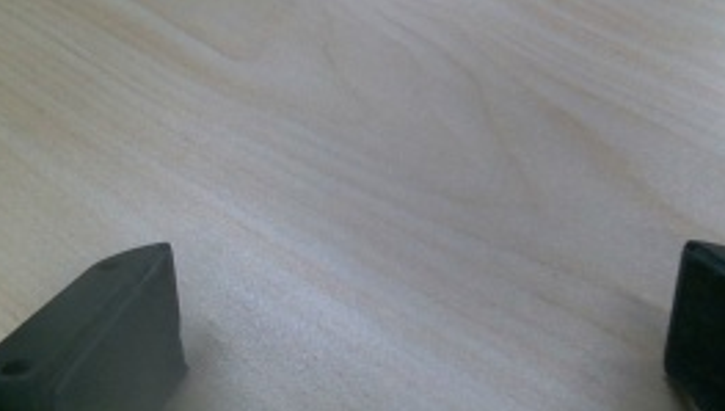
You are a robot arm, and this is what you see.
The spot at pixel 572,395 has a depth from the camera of ninety-seven millimetres.
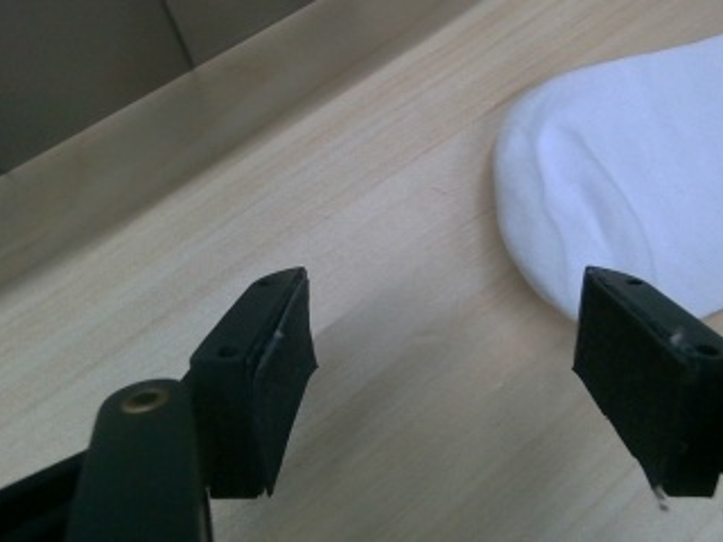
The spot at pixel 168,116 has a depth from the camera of one hundred forty-nine millimetres.
